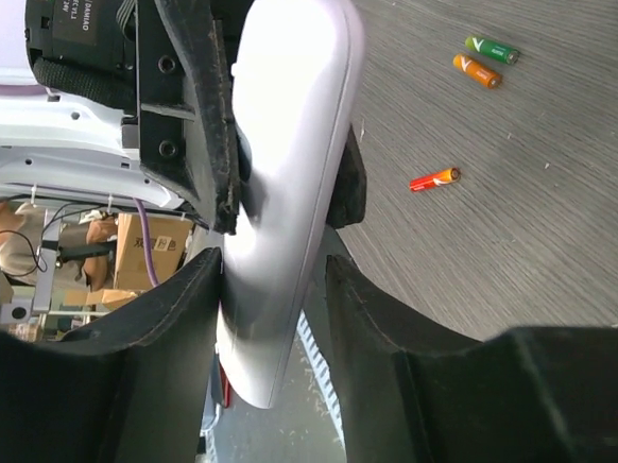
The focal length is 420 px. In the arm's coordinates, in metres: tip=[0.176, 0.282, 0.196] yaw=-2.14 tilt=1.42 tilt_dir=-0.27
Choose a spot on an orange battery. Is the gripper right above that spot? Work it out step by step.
Orange battery: at (487, 78)
Going straight down, the gripper lands at: (571, 295)
Gap right in the image ≈ -0.011 m
Gap up in the image ≈ 0.147 m
Image right, in the arm's axes = (cos(yaw), sin(yaw)) = (cos(-2.14), sin(-2.14)) = (-0.539, -0.842)
Image up, in the arm's axes = (-sin(yaw), cos(yaw)) = (0.842, -0.539)
Move = gap right × image right + gap up × image up = -0.011 × (-0.539, -0.842) + 0.147 × (0.842, -0.539) = (0.130, -0.070) m
Goal = tip + move = (0.176, 0.282) + (0.130, -0.070) = (0.306, 0.212) m
Distance to move = √(0.130² + (-0.070)²) = 0.148 m
Lined up (within 0.02 m)? 0.148 ≥ 0.02, so no
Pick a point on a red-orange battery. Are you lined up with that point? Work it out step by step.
Red-orange battery: at (450, 175)
Going straight down, the gripper lands at: (571, 295)
Gap right in the image ≈ -0.056 m
Gap up in the image ≈ 0.093 m
Image right, in the arm's axes = (cos(yaw), sin(yaw)) = (cos(-2.14), sin(-2.14)) = (-0.539, -0.842)
Image up, in the arm's axes = (-sin(yaw), cos(yaw)) = (0.842, -0.539)
Move = gap right × image right + gap up × image up = -0.056 × (-0.539, -0.842) + 0.093 × (0.842, -0.539) = (0.108, -0.003) m
Goal = tip + move = (0.176, 0.282) + (0.108, -0.003) = (0.284, 0.279) m
Distance to move = √(0.108² + (-0.003)²) = 0.108 m
Lined up (within 0.02 m)? 0.108 ≥ 0.02, so no
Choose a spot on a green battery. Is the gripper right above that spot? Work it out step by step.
Green battery: at (487, 48)
Going straight down, the gripper lands at: (571, 295)
Gap right in the image ≈ -0.007 m
Gap up in the image ≈ 0.168 m
Image right, in the arm's axes = (cos(yaw), sin(yaw)) = (cos(-2.14), sin(-2.14)) = (-0.539, -0.842)
Image up, in the arm's axes = (-sin(yaw), cos(yaw)) = (0.842, -0.539)
Move = gap right × image right + gap up × image up = -0.007 × (-0.539, -0.842) + 0.168 × (0.842, -0.539) = (0.145, -0.085) m
Goal = tip + move = (0.176, 0.282) + (0.145, -0.085) = (0.321, 0.197) m
Distance to move = √(0.145² + (-0.085)²) = 0.168 m
Lined up (within 0.02 m)? 0.168 ≥ 0.02, so no
